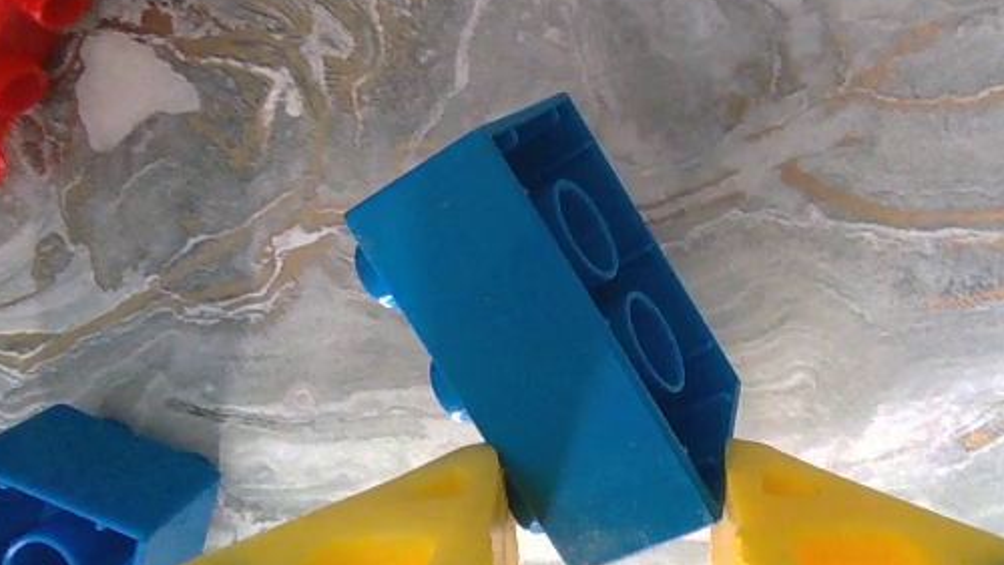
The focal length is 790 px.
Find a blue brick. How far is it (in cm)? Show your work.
Pixel: (551, 316)
Edge pixels: (442, 150), (676, 538)
Span in the image = sqrt((676 - 442)^2 + (538 - 150)^2) = 453 px
True span: about 4.8 cm
Distance = focal length * true span / span in the image = 790 * 4.8 / 453 = 8.4 cm
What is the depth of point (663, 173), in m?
0.118
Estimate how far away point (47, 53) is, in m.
0.127
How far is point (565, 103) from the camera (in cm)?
10.2
